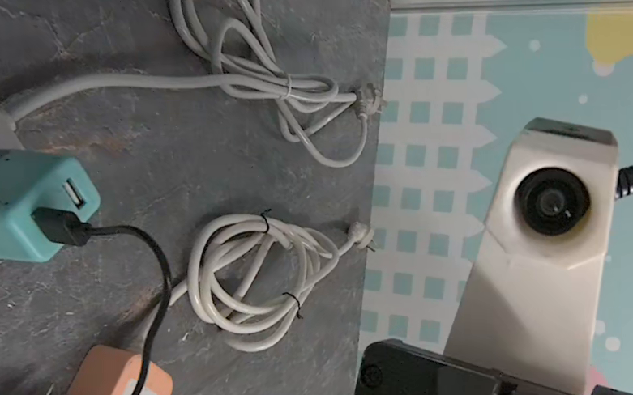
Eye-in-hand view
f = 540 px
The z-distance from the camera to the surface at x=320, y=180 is 63.0 cm.
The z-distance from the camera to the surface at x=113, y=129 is 36.7 cm.
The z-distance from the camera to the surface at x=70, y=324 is 33.6 cm.
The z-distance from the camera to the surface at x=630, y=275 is 66.1 cm.
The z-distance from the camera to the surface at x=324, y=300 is 64.8 cm.
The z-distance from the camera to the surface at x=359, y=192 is 73.0 cm.
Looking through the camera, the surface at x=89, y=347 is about 34.9 cm away.
